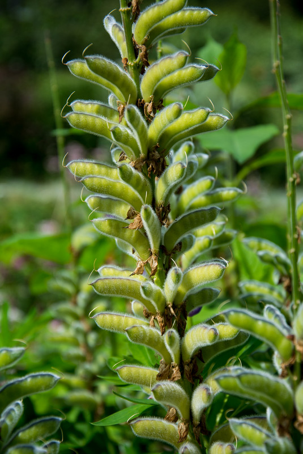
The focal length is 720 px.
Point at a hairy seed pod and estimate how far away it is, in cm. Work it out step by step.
Location: (122, 289)
Endpoints: (94, 280), (155, 308)
Size in the image = √((155 - 94)² + (308 - 280)²) = 67 px
Actual size ≈ 3.6 cm
Depth = focal length × actual size / size in the image = 720 × 3.6 / 67 = 38.7 cm
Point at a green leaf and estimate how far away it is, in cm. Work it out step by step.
Location: (239, 140)
Endpoints: (202, 145), (278, 133)
Size in the image = √((278 - 202)² + (145 - 133)²) = 77 px
Actual size ≈ 6.4 cm
Depth = focal length × actual size / size in the image = 720 × 6.4 / 77 = 59.8 cm
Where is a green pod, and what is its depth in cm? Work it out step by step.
Location: (258, 388)
Endpoints: (218, 373), (293, 402)
Size in the image = √((293 - 218)² + (402 - 373)²) = 80 px
Actual size ≈ 3.6 cm
Depth = focal length × actual size / size in the image = 720 × 3.6 / 80 = 32.4 cm
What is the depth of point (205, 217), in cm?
39.8
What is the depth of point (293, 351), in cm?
32.9
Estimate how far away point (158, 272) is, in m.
0.396
